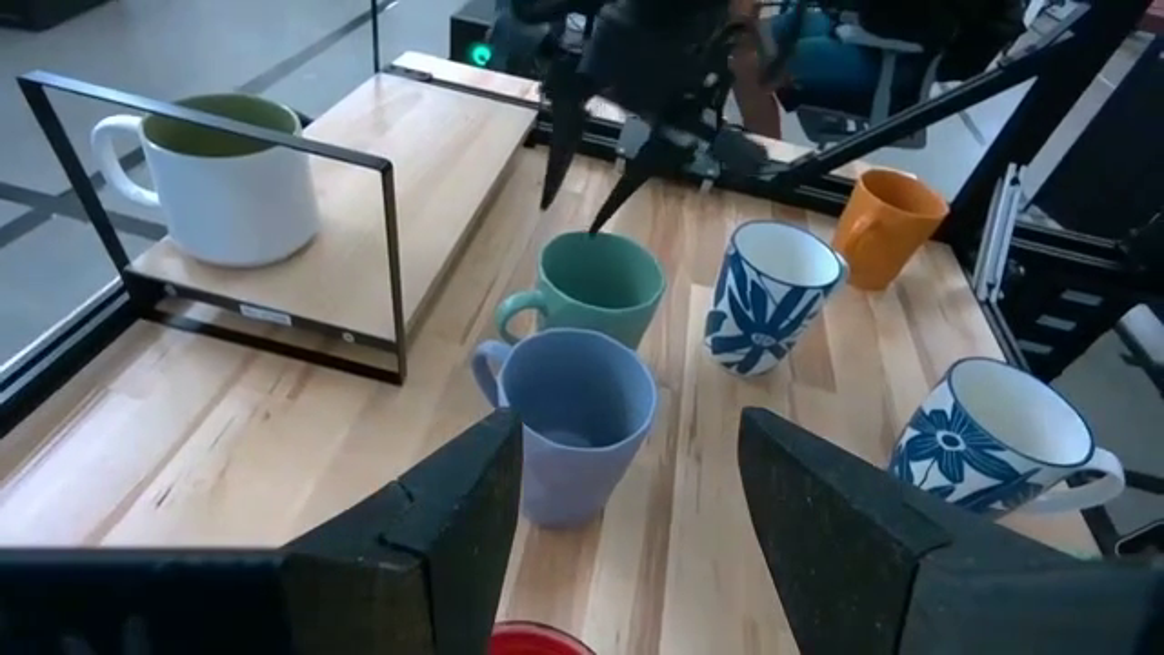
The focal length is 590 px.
The longest visible dimension of the blue-grey mug located at [766, 270] is 125 mm.
The distance of the white mug located at [1032, 435] from the pale blue handle located at [491, 353] is about 343 mm.
Comparing the pale blue handle located at [491, 353] and the blue-grey mug located at [766, 270], the more distant object is the blue-grey mug.
